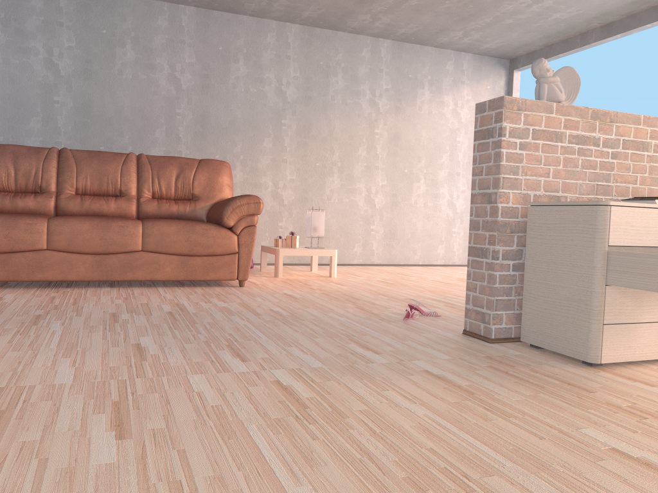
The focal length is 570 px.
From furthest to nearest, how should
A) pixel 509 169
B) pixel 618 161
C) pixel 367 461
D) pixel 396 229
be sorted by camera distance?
pixel 396 229 → pixel 618 161 → pixel 509 169 → pixel 367 461

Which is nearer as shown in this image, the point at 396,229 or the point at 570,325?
the point at 570,325

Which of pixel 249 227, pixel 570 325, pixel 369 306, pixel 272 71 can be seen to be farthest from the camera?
pixel 272 71

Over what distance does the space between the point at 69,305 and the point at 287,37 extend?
151 inches

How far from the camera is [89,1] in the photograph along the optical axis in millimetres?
5102

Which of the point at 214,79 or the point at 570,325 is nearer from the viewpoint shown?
the point at 570,325

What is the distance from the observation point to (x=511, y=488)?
1.11m

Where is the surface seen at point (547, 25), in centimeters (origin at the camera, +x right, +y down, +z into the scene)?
(213, -216, 556)

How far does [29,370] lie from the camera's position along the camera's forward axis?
1778 millimetres

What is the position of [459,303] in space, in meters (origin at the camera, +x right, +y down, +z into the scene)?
(0.83, 0.36, 3.63)

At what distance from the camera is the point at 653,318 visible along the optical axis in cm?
216

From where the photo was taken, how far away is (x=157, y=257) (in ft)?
12.4

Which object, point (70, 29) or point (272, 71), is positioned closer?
point (70, 29)

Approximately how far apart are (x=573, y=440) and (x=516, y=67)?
20.0ft

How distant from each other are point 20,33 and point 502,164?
4476 mm

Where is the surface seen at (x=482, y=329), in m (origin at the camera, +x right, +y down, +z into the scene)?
(0.68, 0.37, 2.51)

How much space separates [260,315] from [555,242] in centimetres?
146

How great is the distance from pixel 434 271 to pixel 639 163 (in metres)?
3.30

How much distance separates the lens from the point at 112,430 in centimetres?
132

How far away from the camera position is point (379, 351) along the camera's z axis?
7.29 ft

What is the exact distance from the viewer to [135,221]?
147 inches

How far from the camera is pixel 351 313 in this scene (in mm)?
3080

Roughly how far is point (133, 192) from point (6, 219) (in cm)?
104
